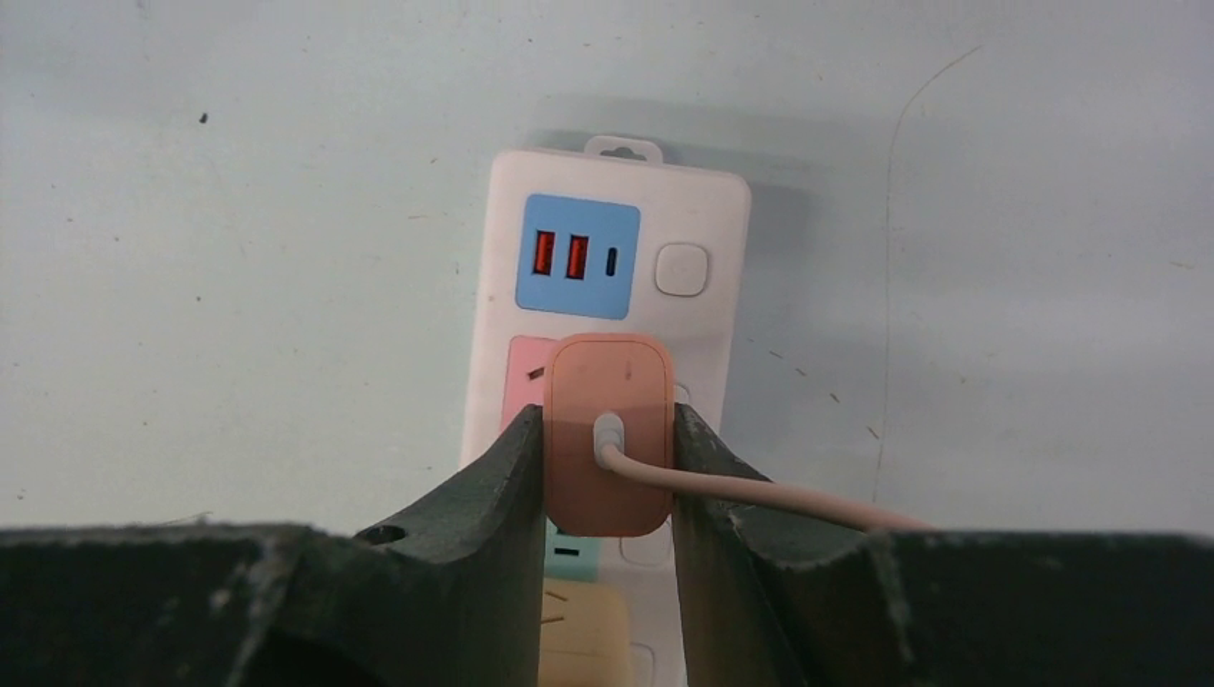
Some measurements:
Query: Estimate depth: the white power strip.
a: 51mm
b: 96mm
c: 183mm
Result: c
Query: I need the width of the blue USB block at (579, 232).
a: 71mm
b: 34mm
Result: b
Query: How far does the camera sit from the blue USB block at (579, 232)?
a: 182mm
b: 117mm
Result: a
